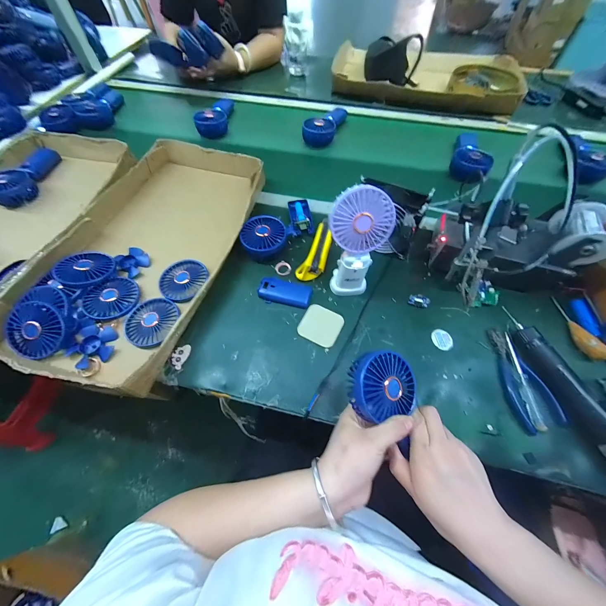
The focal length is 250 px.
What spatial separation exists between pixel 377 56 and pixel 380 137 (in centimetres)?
21.5

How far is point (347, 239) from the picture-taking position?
1.184 feet

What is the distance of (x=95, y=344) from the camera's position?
0.41 metres

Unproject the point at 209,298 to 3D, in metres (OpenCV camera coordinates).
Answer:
(-0.167, -0.008, 0.458)

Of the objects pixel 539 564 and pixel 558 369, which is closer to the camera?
pixel 539 564

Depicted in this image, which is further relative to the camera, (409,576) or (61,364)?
(61,364)

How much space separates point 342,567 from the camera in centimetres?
20.6

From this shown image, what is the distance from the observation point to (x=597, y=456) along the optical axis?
0.33 meters

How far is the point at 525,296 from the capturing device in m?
0.45

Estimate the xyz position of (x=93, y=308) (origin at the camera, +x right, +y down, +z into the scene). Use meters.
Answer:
(-0.354, 0.009, 0.432)

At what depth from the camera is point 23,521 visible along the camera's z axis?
85.6 cm

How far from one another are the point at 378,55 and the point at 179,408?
137.6cm

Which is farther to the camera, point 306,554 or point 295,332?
point 295,332

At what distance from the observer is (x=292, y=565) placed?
198mm

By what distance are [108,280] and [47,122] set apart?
1.969 ft

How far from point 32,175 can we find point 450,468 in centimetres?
94.1

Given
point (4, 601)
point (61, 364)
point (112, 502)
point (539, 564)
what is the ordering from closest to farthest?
point (539, 564) < point (61, 364) < point (4, 601) < point (112, 502)

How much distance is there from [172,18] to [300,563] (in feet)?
4.30

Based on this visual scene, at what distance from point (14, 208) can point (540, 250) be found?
1027mm

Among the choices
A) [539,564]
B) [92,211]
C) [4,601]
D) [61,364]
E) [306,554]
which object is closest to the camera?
[306,554]

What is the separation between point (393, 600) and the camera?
0.655ft

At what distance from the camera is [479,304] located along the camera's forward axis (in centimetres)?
44.2

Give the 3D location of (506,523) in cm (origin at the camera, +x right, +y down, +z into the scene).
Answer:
(20.1, 21.8, 25.1)
